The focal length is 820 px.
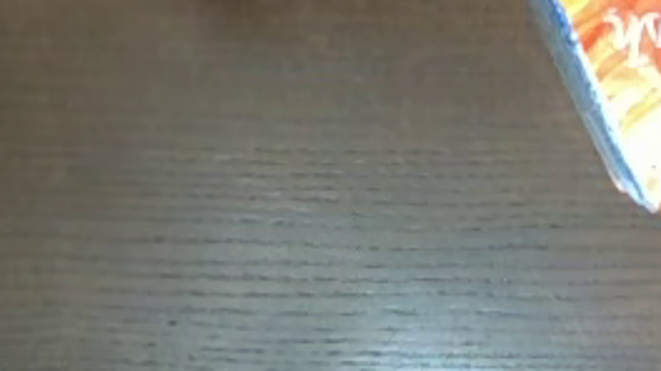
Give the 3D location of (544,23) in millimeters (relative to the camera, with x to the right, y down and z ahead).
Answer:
(54, -41, 200)

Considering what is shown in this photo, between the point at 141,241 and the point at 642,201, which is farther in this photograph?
the point at 141,241

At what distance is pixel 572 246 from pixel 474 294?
0.03m

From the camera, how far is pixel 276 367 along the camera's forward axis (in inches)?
9.00

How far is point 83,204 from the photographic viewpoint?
222 mm

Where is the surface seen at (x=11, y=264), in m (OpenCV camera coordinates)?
(-0.085, 0.021, 0.226)

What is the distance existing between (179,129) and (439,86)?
6.9cm

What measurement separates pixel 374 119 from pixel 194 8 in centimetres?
5.4

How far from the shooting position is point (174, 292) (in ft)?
0.74

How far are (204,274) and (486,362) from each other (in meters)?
0.08

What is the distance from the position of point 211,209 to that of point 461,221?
0.07m

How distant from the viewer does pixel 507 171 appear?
0.699 ft

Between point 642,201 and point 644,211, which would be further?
point 644,211

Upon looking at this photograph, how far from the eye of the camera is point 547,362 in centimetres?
22.4

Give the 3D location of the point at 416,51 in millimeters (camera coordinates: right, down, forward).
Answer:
(23, -35, 208)

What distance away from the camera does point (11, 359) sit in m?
0.23

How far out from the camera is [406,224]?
21.8 centimetres

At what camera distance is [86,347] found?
9.07 inches

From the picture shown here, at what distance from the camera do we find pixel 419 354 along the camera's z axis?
22.5 centimetres
